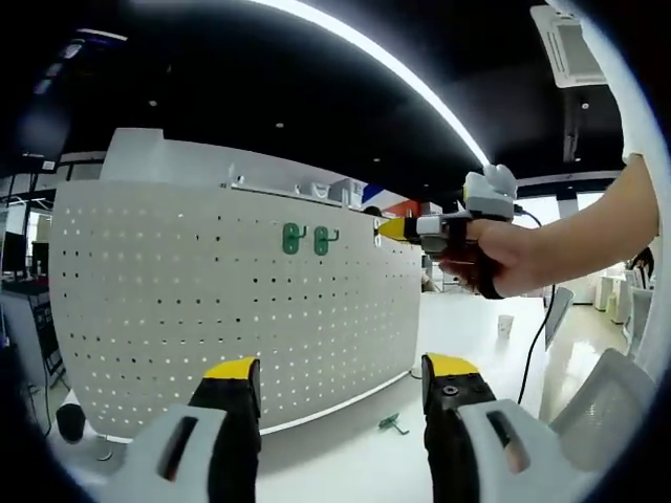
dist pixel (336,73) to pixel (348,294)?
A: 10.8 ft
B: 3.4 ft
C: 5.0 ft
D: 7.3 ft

D

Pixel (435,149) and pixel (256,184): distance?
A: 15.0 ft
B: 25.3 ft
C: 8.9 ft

C

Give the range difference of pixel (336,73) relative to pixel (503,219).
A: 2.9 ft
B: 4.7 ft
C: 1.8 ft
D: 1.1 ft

B

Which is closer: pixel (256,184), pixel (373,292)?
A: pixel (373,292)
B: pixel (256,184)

A

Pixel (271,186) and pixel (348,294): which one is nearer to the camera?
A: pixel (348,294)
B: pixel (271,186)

A

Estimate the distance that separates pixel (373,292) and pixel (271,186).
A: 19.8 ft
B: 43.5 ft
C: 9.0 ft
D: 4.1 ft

C

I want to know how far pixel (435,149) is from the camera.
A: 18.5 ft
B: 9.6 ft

B

